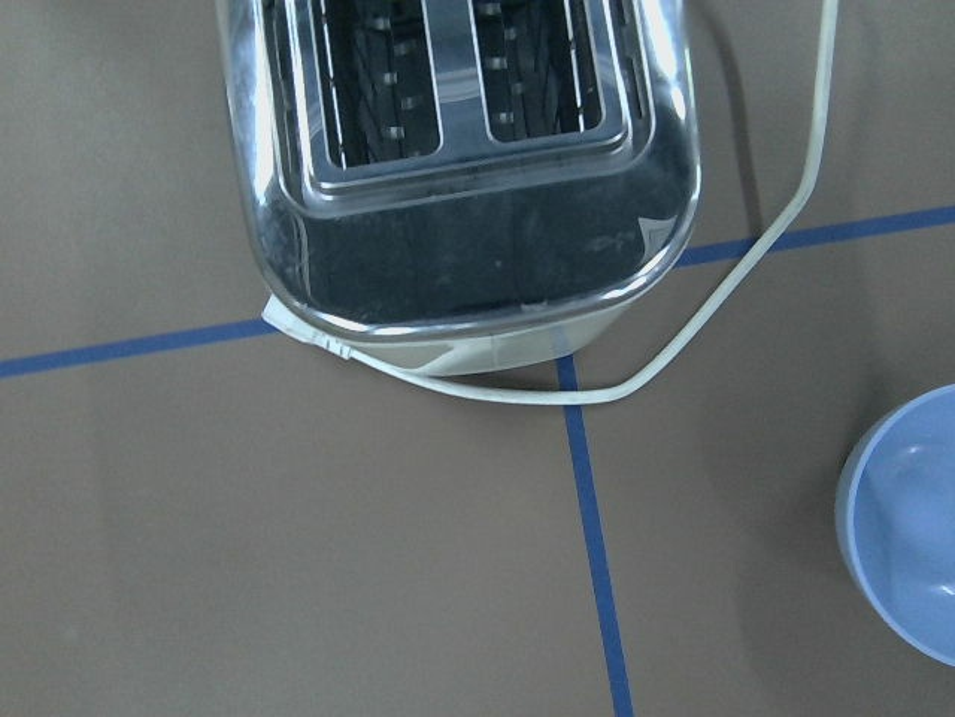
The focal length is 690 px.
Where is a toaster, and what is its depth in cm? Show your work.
Position in the image: (469, 172)
Edge pixels: (240, 187), (699, 187)
Size in the image = 699 - 240 = 459 px
Actual size ≈ 15.1 cm
Distance = focal length × actual size / size in the image = 690 × 15.1 / 459 = 22.7 cm
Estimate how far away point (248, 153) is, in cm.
23.1
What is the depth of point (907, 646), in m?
0.379
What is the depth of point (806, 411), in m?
0.393
